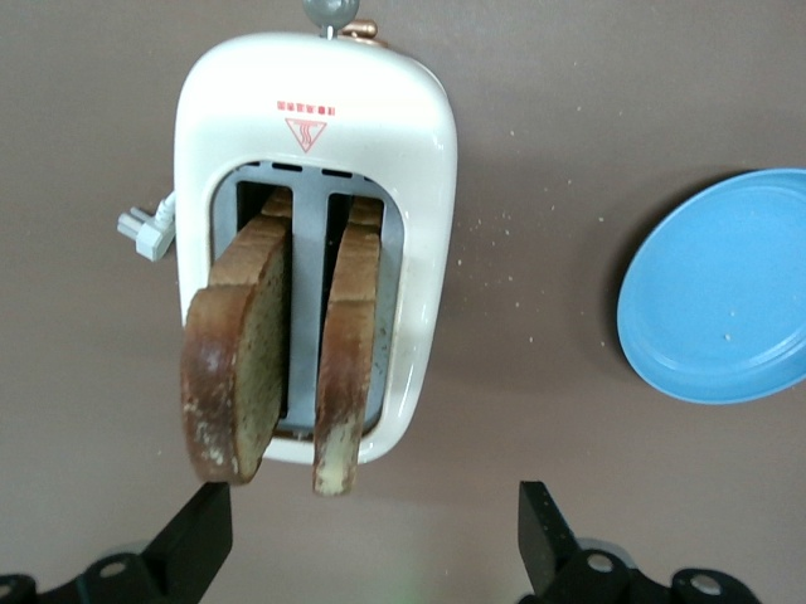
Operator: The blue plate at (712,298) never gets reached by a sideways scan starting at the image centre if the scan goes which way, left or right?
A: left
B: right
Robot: A
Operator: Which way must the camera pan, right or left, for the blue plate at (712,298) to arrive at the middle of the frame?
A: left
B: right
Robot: B
